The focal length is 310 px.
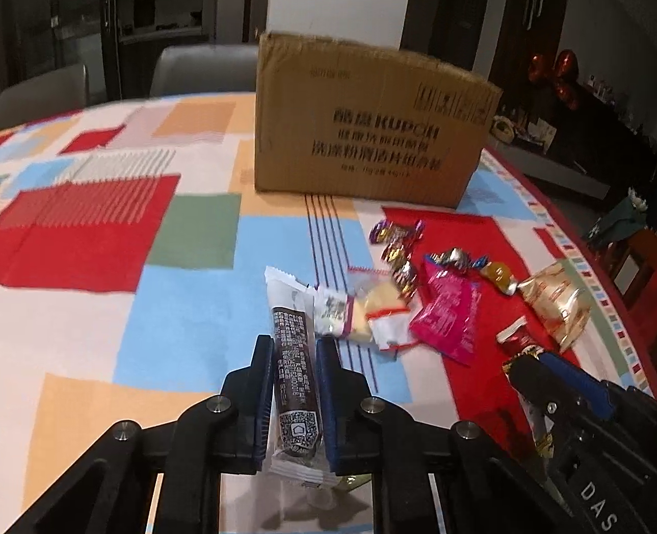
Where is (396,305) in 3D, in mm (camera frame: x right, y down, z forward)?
(47, 27, 213)

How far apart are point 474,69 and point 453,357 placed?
2.82m

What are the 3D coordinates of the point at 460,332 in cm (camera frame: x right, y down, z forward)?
(9.3, 4.5, 20.3)

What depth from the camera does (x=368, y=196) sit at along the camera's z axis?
1.049 ft

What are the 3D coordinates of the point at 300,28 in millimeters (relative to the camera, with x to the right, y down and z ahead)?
(-85, -994, 1031)

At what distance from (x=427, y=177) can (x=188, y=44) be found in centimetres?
325.8

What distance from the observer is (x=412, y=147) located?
279 millimetres

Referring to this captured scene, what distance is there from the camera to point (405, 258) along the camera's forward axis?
248 mm

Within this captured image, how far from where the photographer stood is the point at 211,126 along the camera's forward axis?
421 millimetres

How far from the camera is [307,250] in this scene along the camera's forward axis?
25.5 centimetres

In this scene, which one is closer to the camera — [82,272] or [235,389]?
[235,389]

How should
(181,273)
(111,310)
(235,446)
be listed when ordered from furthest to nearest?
(181,273), (111,310), (235,446)

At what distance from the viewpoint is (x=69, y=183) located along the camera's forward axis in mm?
278

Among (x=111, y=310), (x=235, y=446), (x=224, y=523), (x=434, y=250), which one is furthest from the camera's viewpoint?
(x=434, y=250)

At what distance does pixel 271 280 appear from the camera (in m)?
0.16

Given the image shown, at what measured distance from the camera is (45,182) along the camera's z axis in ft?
0.90

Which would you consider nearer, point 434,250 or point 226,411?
point 226,411

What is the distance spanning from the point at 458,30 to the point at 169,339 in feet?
10.78

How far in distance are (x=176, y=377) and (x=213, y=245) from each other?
0.12 meters

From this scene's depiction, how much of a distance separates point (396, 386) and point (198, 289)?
0.15 m

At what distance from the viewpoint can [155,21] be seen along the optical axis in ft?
7.43

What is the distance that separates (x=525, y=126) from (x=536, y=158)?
31.8cm
